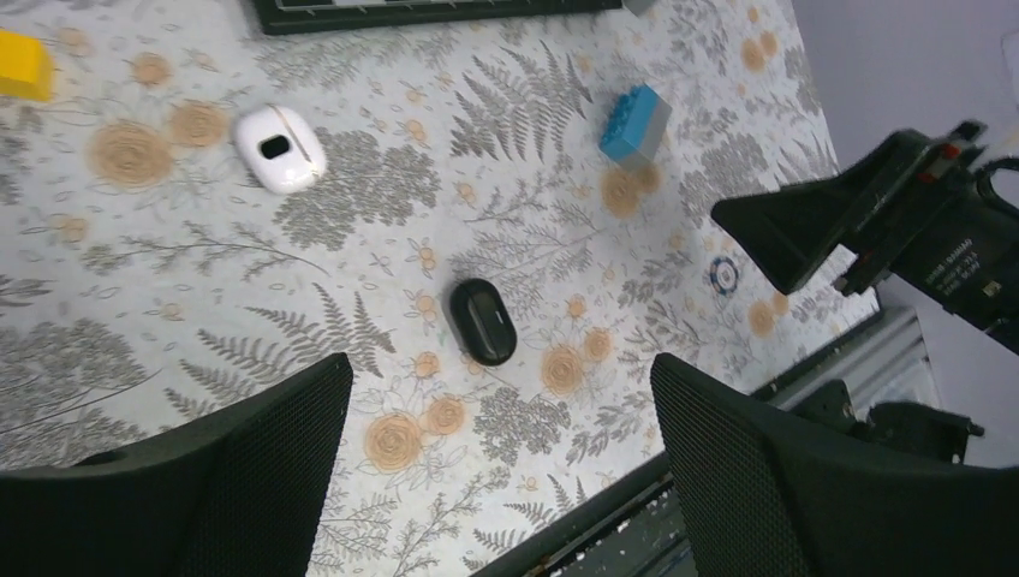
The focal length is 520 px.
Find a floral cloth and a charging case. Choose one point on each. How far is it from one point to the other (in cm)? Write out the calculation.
Floral cloth: pixel (189, 281), depth ≈ 30.8 cm
Charging case: pixel (274, 135), depth ≈ 31.6 cm
Difference across the image ≈ 10.2 cm
Depth difference = 31.6 - 30.8 = 0.8 cm
Total distance = √(difference across the image² + depth difference²) = √(10.2² + 0.8²) = 10.2 cm
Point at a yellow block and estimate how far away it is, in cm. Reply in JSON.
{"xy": [27, 65], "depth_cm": 26.3}
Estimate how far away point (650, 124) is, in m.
0.459
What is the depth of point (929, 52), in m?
0.590
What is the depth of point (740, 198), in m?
0.323
